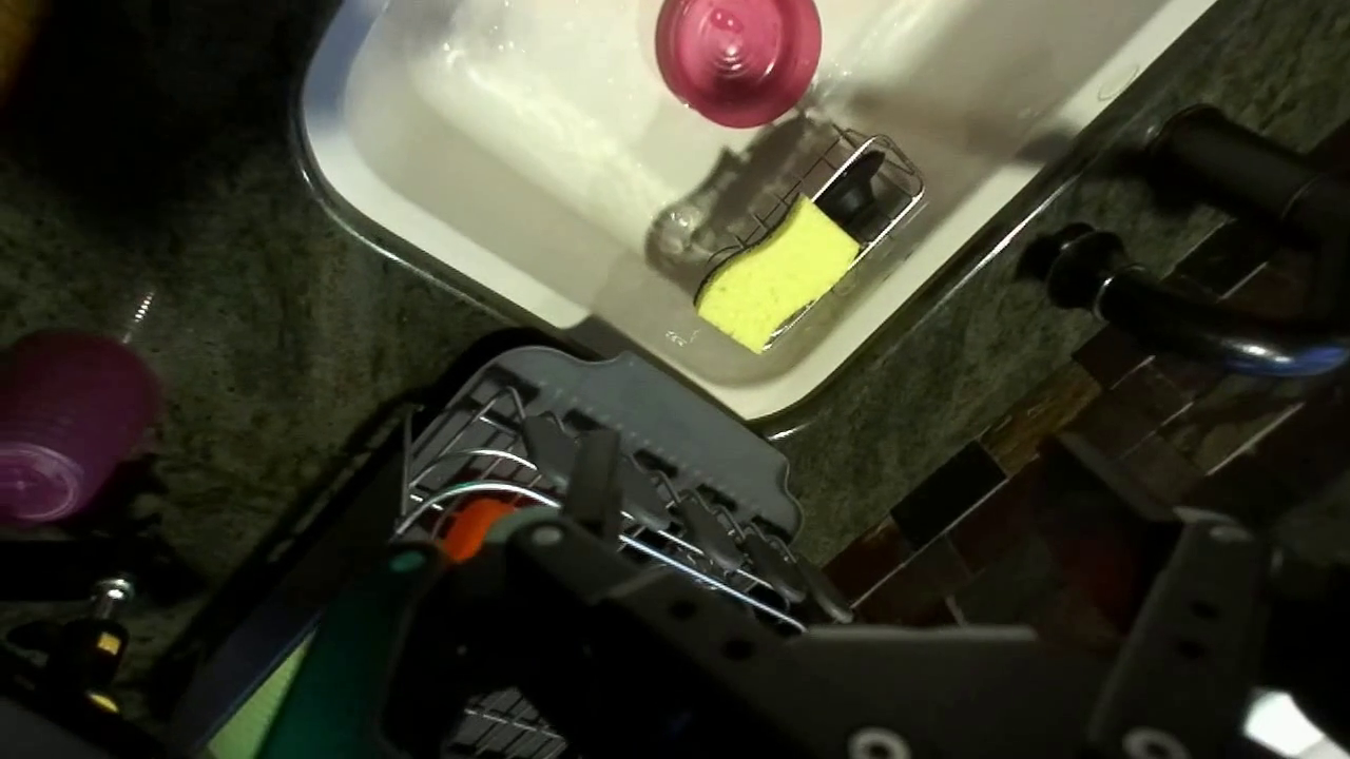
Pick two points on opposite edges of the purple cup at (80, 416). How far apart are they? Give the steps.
Real size ≈ 9.7 cm
Edges: (80, 333), (80, 508)
Apparent size = 508 - 333 = 175 px
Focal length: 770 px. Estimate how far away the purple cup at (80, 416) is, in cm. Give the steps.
Distance from the camera = focal length · real size / apparent size = 770 · 9.7 / 175 = 42.7 cm
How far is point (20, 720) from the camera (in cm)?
29.9
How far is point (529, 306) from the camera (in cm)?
51.4
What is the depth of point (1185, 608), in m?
0.092
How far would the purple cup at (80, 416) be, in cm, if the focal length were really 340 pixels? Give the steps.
Distance from the camera = focal length · real size / apparent size = 340 · 9.7 / 175 = 18.8 cm
